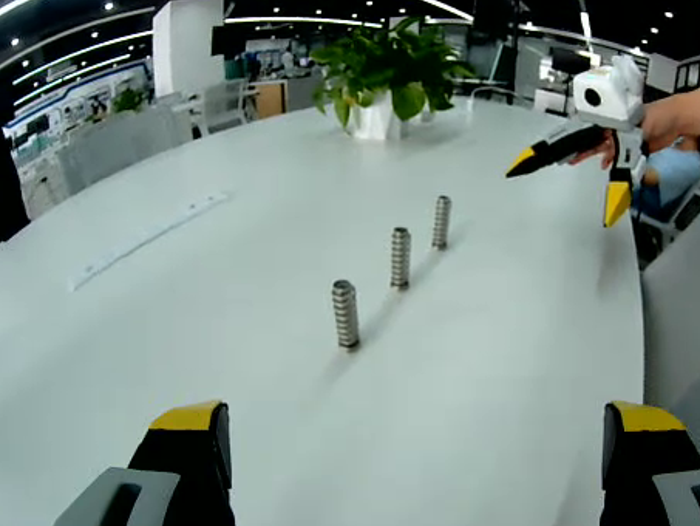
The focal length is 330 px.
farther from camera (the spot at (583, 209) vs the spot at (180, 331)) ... the spot at (583, 209)
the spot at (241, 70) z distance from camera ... 336.0 centimeters
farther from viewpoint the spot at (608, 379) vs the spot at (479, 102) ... the spot at (479, 102)
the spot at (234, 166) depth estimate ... 64.5 centimeters
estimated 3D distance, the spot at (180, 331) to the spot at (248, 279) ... 8.9 centimeters
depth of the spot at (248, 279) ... 32.2 centimeters
